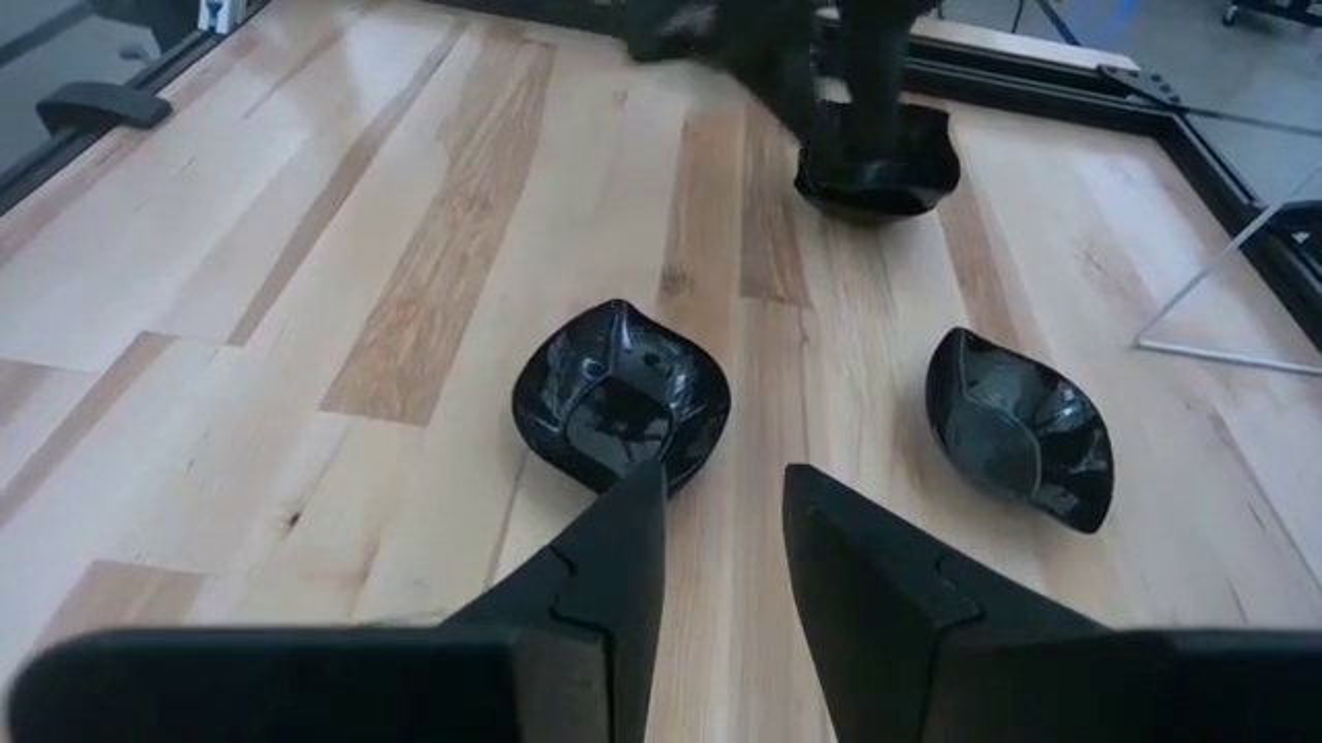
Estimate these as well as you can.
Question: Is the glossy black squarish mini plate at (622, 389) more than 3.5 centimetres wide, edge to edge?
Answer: Yes

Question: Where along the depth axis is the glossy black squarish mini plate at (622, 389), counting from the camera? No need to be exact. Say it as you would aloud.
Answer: Twenty-nine centimetres

